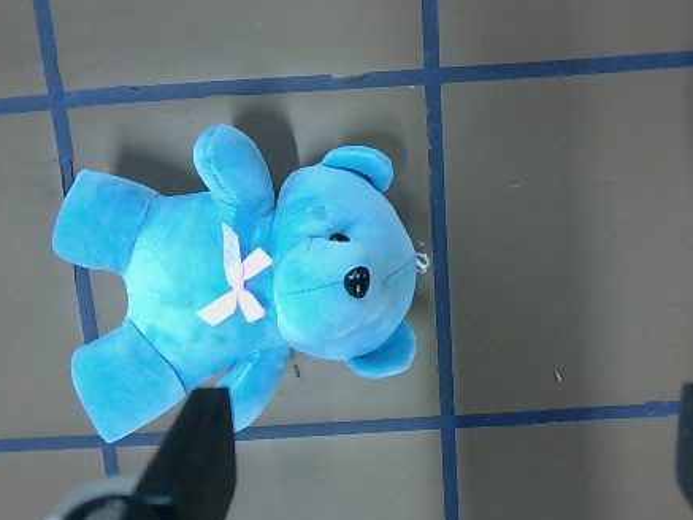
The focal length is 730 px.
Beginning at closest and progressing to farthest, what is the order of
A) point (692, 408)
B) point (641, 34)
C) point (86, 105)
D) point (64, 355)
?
point (692, 408) < point (641, 34) < point (86, 105) < point (64, 355)

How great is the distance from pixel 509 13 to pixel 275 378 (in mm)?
269

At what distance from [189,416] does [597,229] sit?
388mm

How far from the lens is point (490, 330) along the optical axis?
486 mm

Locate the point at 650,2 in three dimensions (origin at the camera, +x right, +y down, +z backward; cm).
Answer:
(19.0, -16.1, -44.1)

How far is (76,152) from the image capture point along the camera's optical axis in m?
0.481

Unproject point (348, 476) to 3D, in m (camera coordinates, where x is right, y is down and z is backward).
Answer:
(0.002, 0.148, -0.511)

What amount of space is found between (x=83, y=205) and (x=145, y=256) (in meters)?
0.045

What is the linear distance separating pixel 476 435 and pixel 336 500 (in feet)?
0.349

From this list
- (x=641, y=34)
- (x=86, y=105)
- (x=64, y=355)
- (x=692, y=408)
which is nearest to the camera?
(x=692, y=408)

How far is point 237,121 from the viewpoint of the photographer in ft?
1.542

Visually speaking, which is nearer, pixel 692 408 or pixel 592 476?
pixel 692 408

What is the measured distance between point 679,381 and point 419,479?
188 mm

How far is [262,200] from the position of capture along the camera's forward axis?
43.4 cm

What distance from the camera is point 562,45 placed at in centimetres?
44.9

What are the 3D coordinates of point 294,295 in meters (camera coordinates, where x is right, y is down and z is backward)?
(-0.029, 0.020, -0.414)

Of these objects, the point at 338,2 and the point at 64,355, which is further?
the point at 64,355

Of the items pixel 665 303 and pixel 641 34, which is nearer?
pixel 641 34

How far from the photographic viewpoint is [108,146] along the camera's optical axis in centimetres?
47.9

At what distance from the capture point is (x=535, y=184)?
466 millimetres

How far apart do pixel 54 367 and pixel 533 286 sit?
325 millimetres

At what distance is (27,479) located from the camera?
20.75 inches

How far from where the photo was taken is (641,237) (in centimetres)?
46.8
